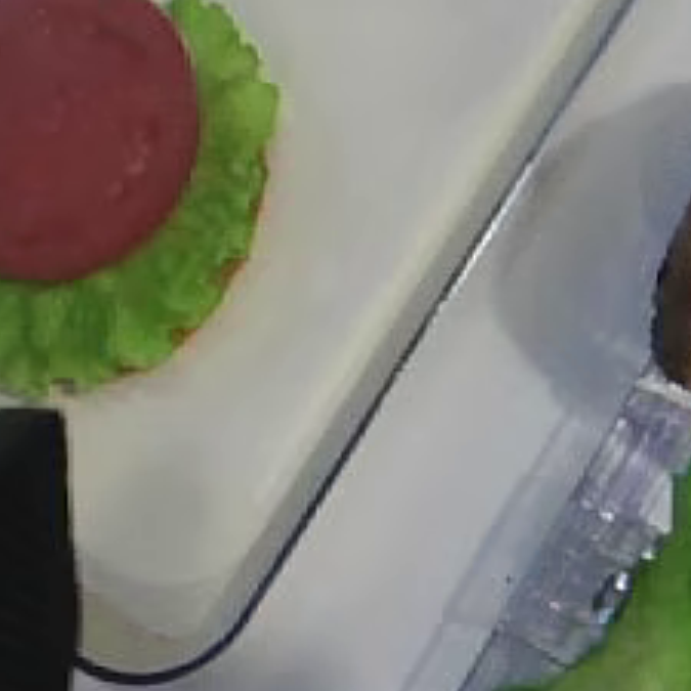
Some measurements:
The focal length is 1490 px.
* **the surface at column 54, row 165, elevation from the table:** 3.2 cm
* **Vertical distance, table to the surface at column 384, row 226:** 0.0 cm
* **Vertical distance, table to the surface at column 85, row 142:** 3.3 cm
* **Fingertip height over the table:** 24.7 cm
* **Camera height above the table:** 36.9 cm
